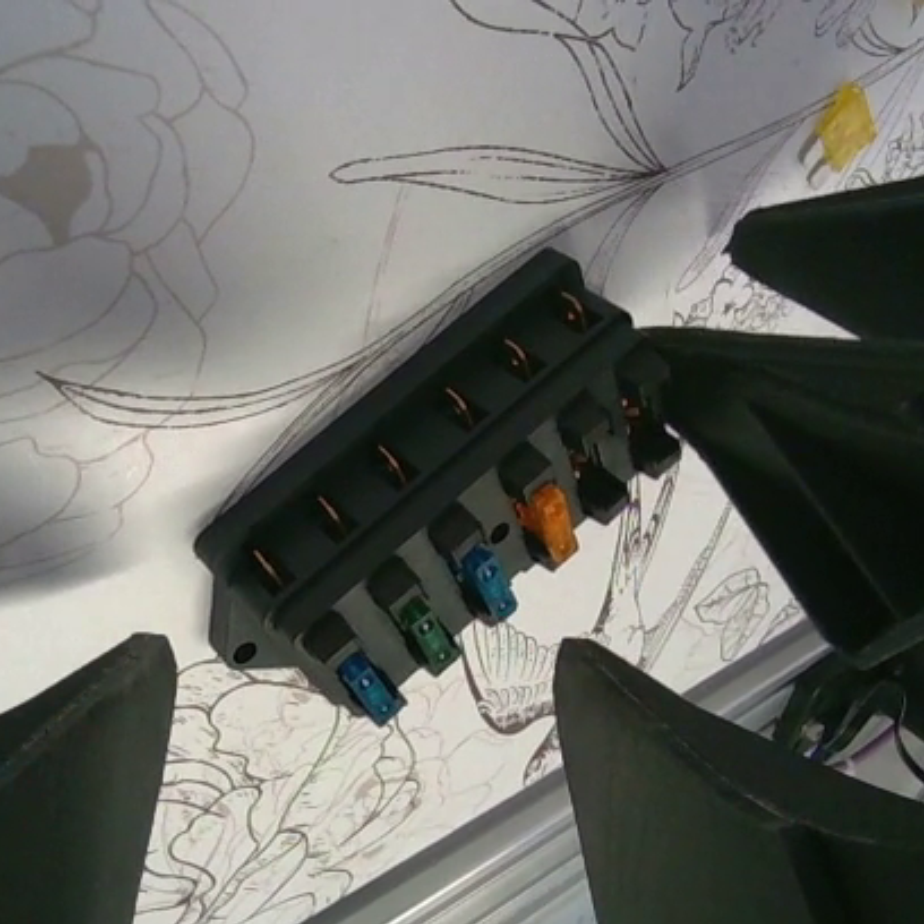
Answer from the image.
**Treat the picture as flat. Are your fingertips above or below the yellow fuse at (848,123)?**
In the picture, the fingertips are below the yellow fuse at (848,123).

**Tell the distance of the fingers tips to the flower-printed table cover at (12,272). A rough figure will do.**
76 millimeters away.

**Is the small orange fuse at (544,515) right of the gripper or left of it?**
Hmm, right.

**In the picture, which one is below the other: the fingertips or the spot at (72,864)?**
The spot at (72,864) appears below the fingertips in the picture.

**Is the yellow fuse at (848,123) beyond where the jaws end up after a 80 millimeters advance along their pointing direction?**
yep

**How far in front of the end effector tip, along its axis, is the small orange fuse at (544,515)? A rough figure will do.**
31 millimeters.

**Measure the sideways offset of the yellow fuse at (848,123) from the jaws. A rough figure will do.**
Just about 120 millimeters to the right.

